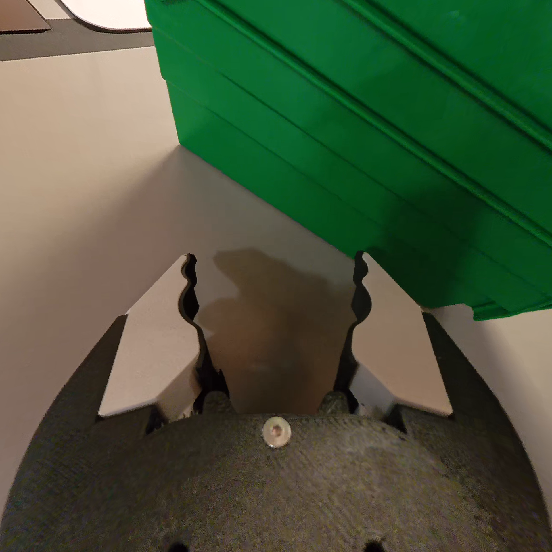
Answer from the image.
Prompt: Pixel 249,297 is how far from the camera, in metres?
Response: 0.165

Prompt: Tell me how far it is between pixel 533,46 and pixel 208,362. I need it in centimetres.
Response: 18.7

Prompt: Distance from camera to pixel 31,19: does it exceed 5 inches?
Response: Yes.

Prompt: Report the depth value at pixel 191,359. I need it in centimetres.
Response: 7.0

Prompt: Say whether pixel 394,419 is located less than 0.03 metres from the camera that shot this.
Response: No.

